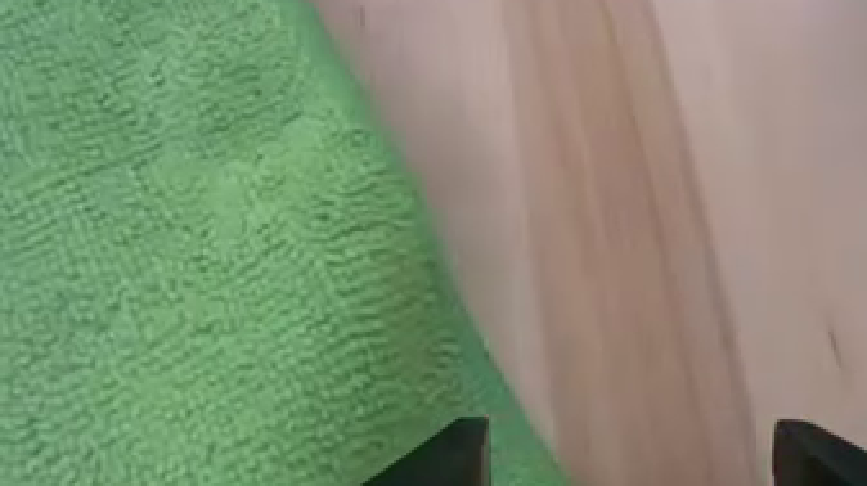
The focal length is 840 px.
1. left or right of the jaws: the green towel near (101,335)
Left
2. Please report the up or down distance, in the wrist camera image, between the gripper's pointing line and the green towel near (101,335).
Up 0.9 cm
